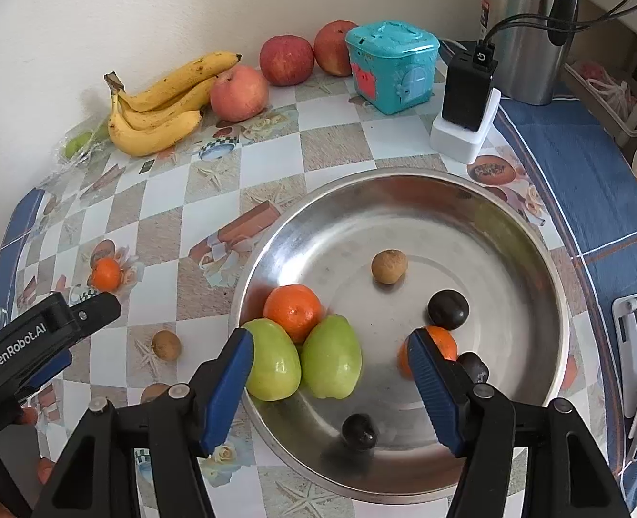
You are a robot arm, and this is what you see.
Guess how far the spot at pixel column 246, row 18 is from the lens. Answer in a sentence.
The z-distance from the camera to the spot at pixel column 246, row 18 is 310 millimeters.
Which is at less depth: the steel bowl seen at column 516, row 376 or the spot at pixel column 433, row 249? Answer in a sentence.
Checking the steel bowl seen at column 516, row 376 against the spot at pixel column 433, row 249, the one with less depth is the steel bowl seen at column 516, row 376.
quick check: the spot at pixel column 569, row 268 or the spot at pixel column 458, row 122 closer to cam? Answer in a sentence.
When the spot at pixel column 569, row 268 and the spot at pixel column 458, row 122 are compared by distance to the camera, the closer is the spot at pixel column 569, row 268.
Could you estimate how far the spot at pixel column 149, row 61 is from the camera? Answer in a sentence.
The picture puts the spot at pixel column 149, row 61 at a depth of 333 millimeters.
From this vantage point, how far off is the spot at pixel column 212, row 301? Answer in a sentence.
Seen from the camera, the spot at pixel column 212, row 301 lies at a depth of 235 millimeters.
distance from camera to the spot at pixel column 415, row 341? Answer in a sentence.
From where the picture was taken, the spot at pixel column 415, row 341 is about 108 millimeters away.
